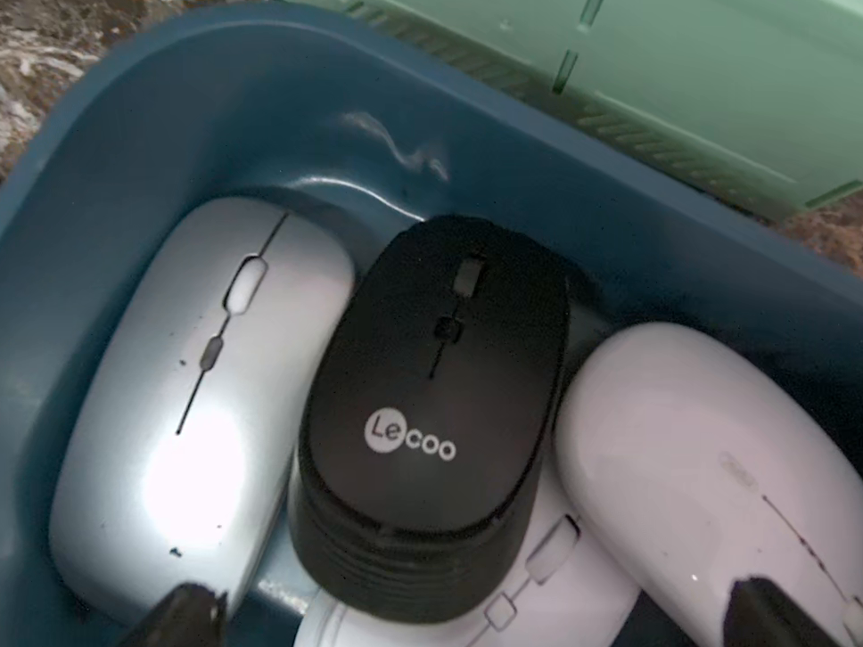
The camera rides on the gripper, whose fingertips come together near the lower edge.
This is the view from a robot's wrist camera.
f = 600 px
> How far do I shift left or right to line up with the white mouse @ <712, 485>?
Right: 5.7 centimetres
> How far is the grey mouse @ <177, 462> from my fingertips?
Roughly 9.1 centimetres
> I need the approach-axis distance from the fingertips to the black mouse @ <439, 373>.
Roughly 5.2 centimetres
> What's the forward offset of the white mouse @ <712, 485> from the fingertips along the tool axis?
Roughly 4.3 centimetres
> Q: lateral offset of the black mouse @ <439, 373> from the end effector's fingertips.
Left: 0.7 centimetres
